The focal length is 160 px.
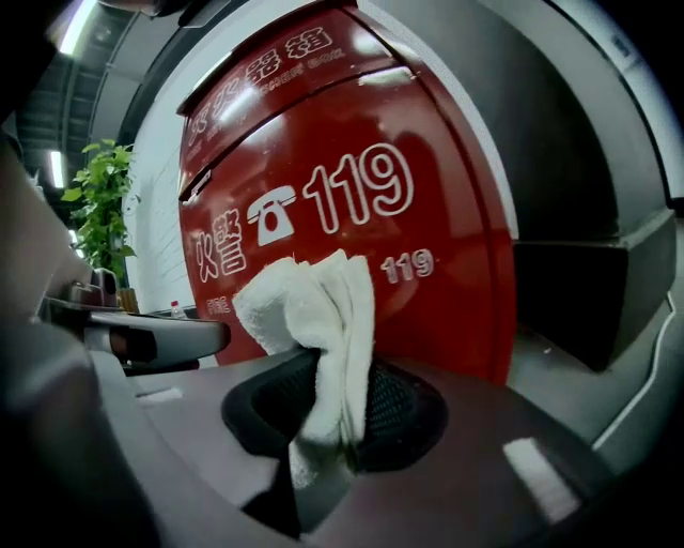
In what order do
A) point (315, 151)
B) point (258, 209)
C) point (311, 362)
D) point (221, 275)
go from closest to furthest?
point (311, 362), point (315, 151), point (258, 209), point (221, 275)

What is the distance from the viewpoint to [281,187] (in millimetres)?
115

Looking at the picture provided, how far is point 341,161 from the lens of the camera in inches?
3.93

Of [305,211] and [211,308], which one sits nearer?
[305,211]

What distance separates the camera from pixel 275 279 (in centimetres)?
10.2

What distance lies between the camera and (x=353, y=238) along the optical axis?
0.103 metres

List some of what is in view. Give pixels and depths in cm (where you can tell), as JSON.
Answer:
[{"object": "red fire extinguisher box", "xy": [449, 301]}, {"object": "white cloth", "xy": [311, 311], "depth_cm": 9.4}]

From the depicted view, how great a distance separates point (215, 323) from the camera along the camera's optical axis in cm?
11.0

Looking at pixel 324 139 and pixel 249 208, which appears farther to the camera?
pixel 249 208

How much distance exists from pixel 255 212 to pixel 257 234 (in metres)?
0.020

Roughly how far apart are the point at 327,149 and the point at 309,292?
101 millimetres

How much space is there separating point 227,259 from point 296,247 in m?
0.086

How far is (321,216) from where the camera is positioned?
108 mm

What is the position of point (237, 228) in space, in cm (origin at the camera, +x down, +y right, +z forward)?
(-3.6, -9.6, 13.4)

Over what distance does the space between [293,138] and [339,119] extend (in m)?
0.040

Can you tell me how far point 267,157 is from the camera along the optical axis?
0.117 metres

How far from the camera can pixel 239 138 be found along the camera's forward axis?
0.403 feet

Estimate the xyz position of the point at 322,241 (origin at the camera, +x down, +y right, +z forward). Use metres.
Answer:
(-0.018, -0.013, 0.110)
